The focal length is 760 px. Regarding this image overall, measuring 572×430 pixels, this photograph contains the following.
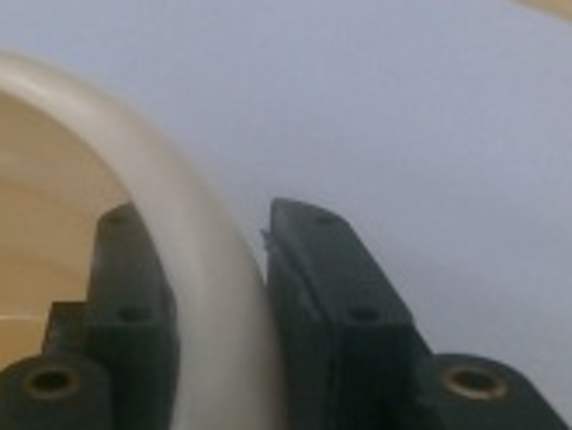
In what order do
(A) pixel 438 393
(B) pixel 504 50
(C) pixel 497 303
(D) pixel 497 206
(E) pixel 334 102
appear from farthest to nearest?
(B) pixel 504 50 → (E) pixel 334 102 → (D) pixel 497 206 → (C) pixel 497 303 → (A) pixel 438 393

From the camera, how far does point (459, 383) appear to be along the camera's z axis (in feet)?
0.247

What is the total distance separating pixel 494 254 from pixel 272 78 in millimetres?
110

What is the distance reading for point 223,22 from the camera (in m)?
0.330

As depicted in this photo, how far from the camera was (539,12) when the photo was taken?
342 millimetres

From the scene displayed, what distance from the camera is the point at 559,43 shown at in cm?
33.1

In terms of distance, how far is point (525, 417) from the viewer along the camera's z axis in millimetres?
69

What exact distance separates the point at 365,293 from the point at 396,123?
226 millimetres

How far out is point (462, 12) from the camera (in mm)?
340

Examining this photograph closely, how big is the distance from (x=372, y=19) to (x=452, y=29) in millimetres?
33

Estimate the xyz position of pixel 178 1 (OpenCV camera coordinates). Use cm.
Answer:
(-4.9, -9.6, 33.7)

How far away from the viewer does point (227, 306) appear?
8.4 centimetres

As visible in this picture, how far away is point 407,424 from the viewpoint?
73 millimetres

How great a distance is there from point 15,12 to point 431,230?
206 mm

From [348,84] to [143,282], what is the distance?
0.238 meters

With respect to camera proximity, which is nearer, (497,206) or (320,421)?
(320,421)

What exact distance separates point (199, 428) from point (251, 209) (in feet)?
0.647

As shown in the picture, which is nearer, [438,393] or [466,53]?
[438,393]

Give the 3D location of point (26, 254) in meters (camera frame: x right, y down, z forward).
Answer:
(-0.056, 0.009, 0.157)

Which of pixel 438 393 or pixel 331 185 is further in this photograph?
pixel 331 185

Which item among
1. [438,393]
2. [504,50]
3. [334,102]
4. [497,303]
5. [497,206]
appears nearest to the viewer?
[438,393]

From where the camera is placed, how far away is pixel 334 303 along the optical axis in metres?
0.079

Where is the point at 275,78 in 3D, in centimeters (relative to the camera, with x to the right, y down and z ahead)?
(-0.5, -5.6, 31.1)
